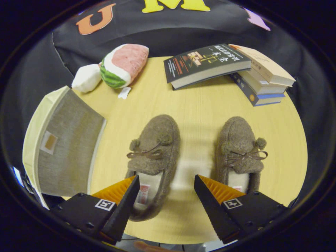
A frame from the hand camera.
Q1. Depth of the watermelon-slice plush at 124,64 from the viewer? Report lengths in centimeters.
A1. 29.5 centimeters

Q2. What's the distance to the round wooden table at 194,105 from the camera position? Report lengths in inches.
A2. 11.5 inches

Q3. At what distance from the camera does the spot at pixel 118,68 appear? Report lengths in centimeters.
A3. 28.6 centimeters

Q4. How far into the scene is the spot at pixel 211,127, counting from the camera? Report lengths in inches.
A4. 9.9 inches

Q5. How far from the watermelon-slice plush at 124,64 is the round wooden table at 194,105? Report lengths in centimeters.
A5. 26.9 centimeters

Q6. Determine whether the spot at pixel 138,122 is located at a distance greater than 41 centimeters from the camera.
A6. nope

